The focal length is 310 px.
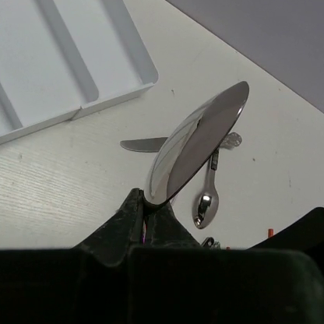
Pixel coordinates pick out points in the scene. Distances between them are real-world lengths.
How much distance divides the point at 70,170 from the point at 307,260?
372 mm

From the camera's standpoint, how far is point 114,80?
17.43 inches

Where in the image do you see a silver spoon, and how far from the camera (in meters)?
(199, 135), 0.106 meters

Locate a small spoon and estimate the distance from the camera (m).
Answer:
[205, 201], 0.483 m

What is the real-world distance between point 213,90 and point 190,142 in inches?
18.74

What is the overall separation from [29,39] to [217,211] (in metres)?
0.369

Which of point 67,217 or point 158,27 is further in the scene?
point 158,27

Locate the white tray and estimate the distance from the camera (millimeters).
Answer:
(58, 43), 403 millimeters

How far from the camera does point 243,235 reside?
52.3 centimetres

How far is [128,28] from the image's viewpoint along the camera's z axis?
444 mm

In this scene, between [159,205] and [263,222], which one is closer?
[159,205]

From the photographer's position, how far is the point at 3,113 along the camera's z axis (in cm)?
34.8

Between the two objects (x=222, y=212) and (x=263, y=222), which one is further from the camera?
(x=263, y=222)

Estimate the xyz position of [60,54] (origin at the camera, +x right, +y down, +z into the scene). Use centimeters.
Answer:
(-13.4, -14.1, 40.2)

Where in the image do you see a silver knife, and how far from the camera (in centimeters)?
(143, 143), 44.9 centimeters

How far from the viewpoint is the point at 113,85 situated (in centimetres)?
43.9

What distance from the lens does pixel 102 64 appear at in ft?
1.432

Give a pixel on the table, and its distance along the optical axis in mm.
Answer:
[35,191], 354 mm

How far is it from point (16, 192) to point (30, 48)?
0.594ft

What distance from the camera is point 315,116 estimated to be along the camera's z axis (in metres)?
0.742

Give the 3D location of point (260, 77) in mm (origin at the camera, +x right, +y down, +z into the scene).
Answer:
(209, -180, 648)

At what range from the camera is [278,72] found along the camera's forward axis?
667 millimetres
